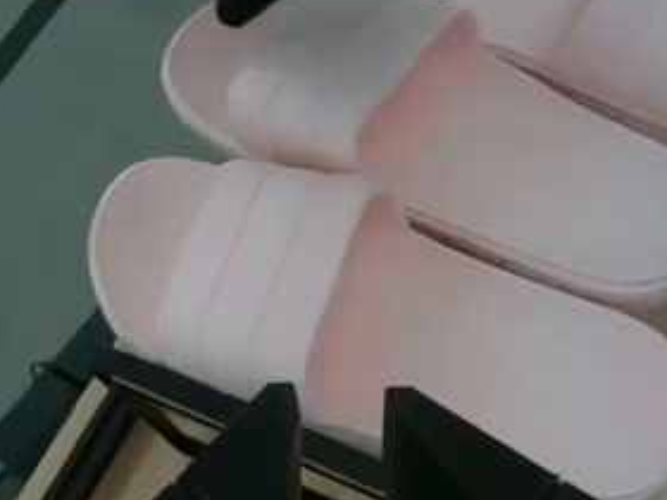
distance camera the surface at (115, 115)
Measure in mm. 1622 mm, roughly.
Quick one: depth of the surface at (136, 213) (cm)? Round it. That's 34 cm.
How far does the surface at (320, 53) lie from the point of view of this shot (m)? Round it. Estimated at 0.34 m.
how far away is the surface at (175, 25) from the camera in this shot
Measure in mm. Estimated at 1719 mm.
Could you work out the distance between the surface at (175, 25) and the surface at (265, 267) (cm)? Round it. 155 cm
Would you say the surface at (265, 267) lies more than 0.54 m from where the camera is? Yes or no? No.
